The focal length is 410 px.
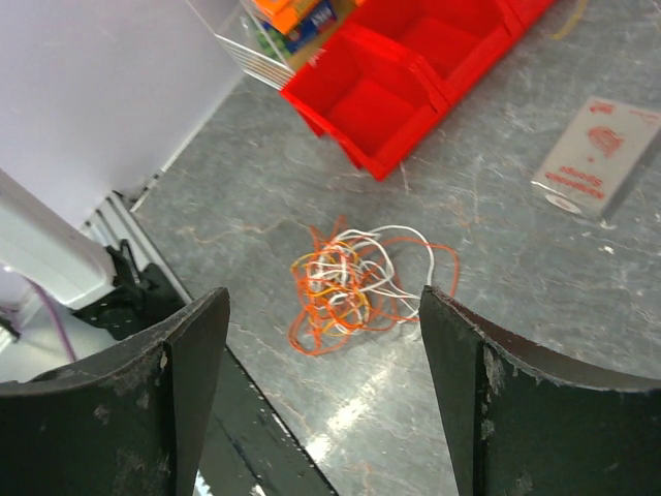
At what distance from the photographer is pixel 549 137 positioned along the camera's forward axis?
43.3 cm

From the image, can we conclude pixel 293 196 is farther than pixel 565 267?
Yes

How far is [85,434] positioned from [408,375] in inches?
15.04

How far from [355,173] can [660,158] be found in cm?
31.7

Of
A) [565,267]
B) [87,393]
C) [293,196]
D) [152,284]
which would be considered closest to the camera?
[87,393]

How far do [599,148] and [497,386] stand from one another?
0.39 m

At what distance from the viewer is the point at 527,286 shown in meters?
0.39

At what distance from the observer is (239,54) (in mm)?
642

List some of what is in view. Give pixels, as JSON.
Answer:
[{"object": "cables", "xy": [351, 283]}]

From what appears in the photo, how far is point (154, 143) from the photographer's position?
2.426 feet

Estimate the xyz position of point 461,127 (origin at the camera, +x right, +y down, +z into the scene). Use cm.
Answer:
(15.9, -14.5, 48.4)

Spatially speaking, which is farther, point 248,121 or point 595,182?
point 248,121

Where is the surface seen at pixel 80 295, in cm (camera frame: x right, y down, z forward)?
(-26.2, 4.9, 42.1)

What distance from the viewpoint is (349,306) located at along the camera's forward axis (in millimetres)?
460

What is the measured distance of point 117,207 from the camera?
719mm

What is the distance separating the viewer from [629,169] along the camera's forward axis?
365 mm

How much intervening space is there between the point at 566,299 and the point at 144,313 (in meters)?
0.47

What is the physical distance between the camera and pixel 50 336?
675 mm
